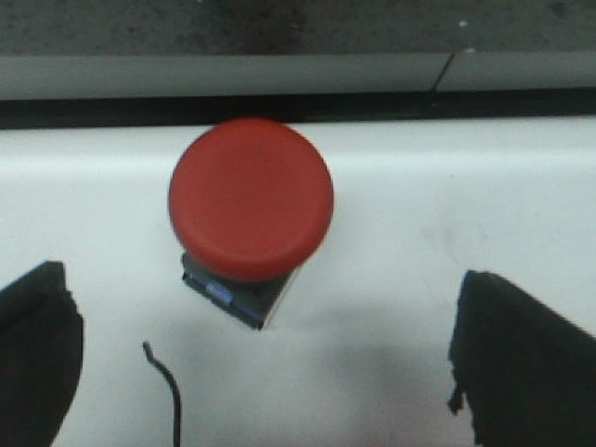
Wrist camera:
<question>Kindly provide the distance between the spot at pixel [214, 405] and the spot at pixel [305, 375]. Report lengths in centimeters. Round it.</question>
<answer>about 3 centimeters</answer>
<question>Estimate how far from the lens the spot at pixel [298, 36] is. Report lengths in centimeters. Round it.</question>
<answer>about 16 centimeters</answer>
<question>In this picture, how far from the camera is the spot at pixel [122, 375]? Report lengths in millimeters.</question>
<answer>about 194 millimeters</answer>
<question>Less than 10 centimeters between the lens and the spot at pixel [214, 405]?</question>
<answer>no</answer>
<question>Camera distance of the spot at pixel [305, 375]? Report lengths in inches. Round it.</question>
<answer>about 8 inches</answer>
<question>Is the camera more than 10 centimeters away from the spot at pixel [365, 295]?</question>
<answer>yes</answer>
